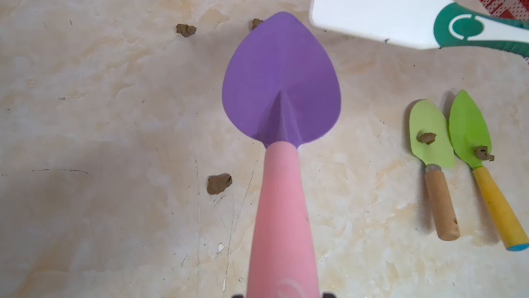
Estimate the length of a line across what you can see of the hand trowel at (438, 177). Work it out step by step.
Real size ≈ 18.7 cm
Edges: (421, 100), (452, 240)
Apparent size = √((452 - 421)² + (240 - 100)²) = 143 px
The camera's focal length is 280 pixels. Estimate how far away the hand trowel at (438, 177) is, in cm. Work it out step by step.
Depth = focal length · real size / apparent size = 280 · 18.7 / 143 = 36.6 cm
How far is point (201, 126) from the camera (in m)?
0.31
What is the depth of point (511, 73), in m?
0.48
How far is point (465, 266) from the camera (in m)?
0.33
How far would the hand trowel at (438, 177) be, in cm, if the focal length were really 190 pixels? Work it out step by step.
Depth = focal length · real size / apparent size = 190 · 18.7 / 143 = 24.8 cm
